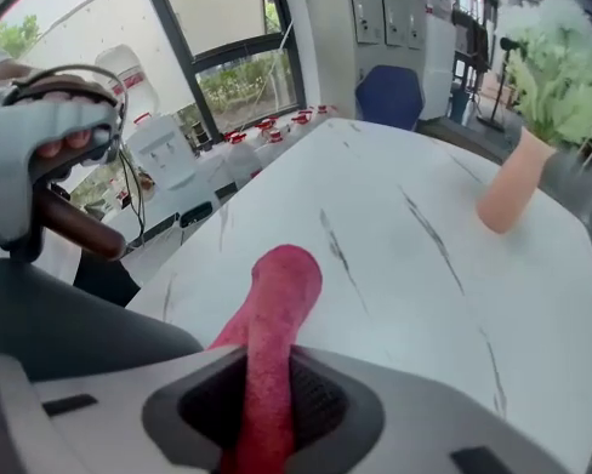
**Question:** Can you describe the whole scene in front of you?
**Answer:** I'm over a white table with dark, marble-like streaks, and a long pinkish-red object is at my gripper. A vase of pale green foliage stands on the right, and a blue chair is at the far side. Windows, clear jugs with red tops and another gripper-like device are on the left.

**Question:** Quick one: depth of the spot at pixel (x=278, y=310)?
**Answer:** approximately 9.4 cm

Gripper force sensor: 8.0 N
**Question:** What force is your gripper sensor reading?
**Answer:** 8.0 N

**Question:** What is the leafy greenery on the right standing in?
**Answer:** It is in a peach-coloured vase.

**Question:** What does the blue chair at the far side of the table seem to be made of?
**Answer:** It looks like it's made of plastic or a similar smooth material.

